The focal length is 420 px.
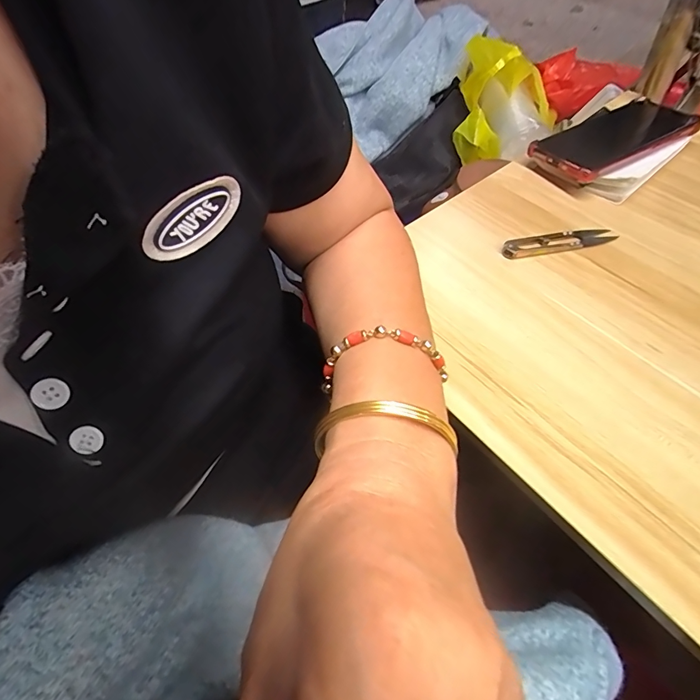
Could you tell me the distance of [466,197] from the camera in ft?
1.421

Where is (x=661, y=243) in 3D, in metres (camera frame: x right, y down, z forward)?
(0.275, -0.095, 0.373)

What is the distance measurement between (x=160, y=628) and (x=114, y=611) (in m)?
0.024

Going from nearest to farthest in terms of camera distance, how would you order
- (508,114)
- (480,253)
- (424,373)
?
1. (424,373)
2. (480,253)
3. (508,114)

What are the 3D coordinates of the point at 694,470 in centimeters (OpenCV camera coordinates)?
(21.7, 7.5, 26.9)

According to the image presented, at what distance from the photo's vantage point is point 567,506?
259mm

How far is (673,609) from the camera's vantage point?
227mm

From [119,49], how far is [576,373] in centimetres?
32.0

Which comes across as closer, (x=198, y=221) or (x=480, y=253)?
(x=198, y=221)

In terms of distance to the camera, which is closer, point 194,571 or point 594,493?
point 194,571

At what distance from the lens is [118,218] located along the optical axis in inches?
5.13

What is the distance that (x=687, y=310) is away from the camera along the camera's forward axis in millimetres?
333

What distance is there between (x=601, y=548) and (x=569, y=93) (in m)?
0.659

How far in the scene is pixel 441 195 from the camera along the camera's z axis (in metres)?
0.527

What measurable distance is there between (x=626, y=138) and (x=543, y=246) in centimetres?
34.1

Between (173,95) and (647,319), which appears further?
(647,319)

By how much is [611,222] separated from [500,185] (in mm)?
110

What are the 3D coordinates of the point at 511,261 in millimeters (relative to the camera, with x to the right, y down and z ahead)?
(144, -79, 375)

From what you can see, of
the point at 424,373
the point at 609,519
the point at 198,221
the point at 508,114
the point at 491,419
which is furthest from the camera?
the point at 508,114

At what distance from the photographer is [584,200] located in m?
0.411

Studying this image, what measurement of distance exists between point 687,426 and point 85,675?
1.184 feet

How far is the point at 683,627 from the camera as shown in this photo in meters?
0.223

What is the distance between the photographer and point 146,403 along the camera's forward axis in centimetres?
18.3
